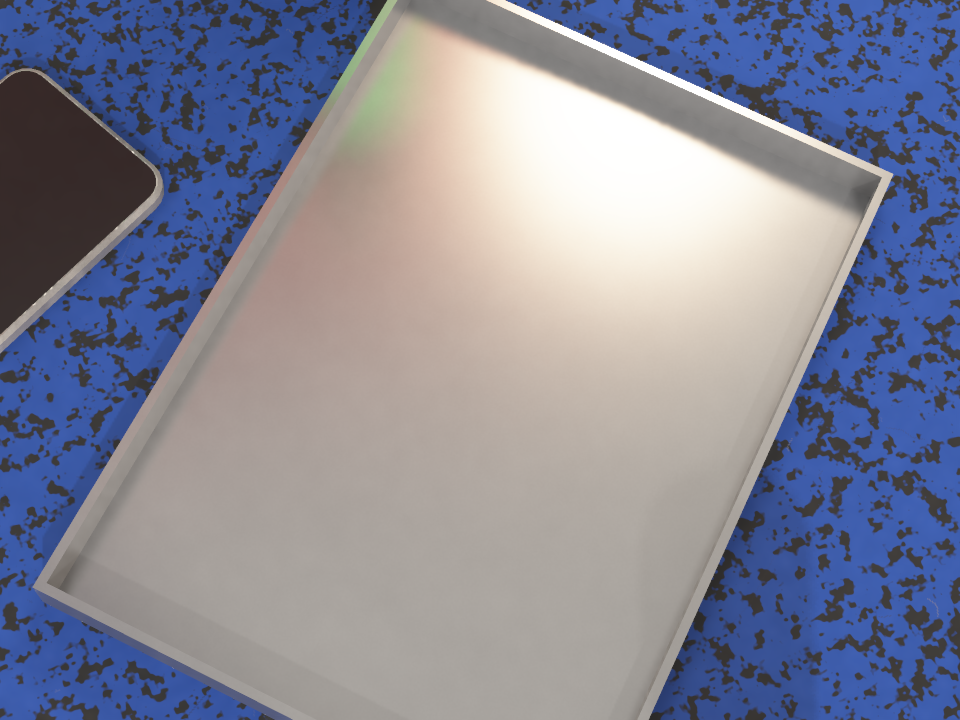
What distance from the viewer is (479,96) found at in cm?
62.9

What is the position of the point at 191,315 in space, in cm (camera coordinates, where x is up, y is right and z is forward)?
(1.5, -9.8, 59.5)

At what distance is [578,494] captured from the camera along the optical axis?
57.6cm

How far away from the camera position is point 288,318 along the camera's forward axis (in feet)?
1.948

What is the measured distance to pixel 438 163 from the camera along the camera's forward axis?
2.030 ft

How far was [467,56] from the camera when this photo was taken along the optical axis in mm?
635

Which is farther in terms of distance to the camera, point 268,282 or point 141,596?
point 268,282

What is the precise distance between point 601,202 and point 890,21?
0.137 metres

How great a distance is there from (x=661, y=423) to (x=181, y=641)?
0.172 meters

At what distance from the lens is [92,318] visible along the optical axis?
1.946 ft

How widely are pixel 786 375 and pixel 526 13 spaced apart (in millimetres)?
158

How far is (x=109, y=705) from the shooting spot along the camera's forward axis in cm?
54.6

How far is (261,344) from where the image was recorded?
590mm

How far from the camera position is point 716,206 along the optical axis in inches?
24.35

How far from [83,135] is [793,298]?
0.828 feet

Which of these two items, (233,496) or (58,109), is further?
(58,109)

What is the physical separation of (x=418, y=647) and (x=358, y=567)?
3.2 cm

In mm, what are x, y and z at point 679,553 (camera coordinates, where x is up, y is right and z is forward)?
(-63, 65, 571)

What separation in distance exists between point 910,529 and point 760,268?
103 millimetres

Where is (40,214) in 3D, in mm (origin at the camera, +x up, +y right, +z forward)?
(49, -150, 597)
